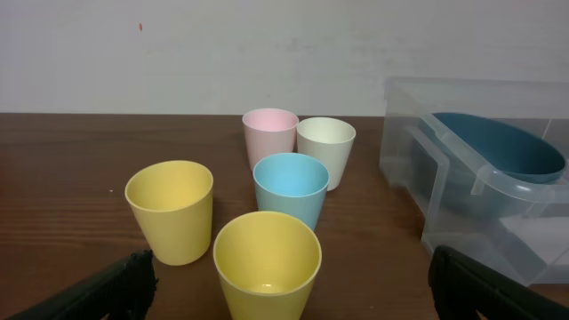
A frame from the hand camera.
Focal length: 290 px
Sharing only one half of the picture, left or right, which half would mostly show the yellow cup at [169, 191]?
left
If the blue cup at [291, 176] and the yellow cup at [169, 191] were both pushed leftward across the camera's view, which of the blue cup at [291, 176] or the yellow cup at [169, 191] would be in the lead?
the yellow cup
